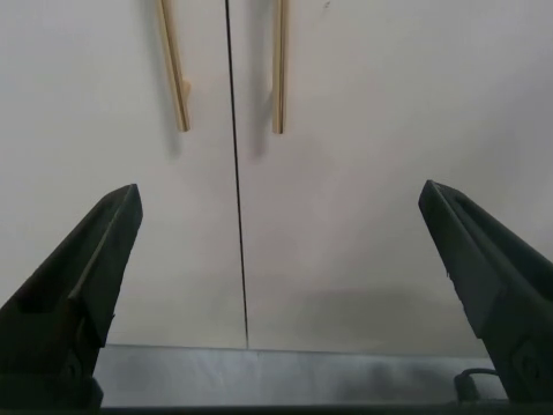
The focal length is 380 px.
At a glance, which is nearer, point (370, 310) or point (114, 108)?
point (114, 108)

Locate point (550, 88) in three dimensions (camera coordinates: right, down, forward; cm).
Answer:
(21.9, -9.5, 31.0)

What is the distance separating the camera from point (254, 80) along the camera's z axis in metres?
0.293

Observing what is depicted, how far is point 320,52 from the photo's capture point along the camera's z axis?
0.280 metres

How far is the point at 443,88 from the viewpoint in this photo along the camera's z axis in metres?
0.305

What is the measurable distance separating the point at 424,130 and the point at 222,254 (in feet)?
0.841

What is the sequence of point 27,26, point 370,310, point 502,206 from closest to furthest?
point 27,26, point 502,206, point 370,310

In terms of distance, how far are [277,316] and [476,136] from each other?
1.163 ft

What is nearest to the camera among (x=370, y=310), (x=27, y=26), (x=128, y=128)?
(x=27, y=26)

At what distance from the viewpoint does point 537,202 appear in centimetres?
40.0

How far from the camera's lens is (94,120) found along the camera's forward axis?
1.029ft

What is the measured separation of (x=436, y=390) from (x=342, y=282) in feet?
1.341

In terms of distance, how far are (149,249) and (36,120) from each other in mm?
185

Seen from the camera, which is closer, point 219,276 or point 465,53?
point 465,53

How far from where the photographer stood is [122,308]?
53.5 centimetres

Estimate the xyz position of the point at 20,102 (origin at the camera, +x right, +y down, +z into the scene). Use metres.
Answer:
(-0.213, -0.088, 0.298)

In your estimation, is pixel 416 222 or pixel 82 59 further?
pixel 416 222

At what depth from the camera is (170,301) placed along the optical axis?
520 mm

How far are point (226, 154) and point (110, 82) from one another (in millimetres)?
113

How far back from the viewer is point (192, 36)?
0.266 m

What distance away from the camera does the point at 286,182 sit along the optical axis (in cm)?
37.0

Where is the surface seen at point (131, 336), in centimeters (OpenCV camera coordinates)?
(-24.2, 21.5, 60.5)

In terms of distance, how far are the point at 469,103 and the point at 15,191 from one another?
1.426 ft
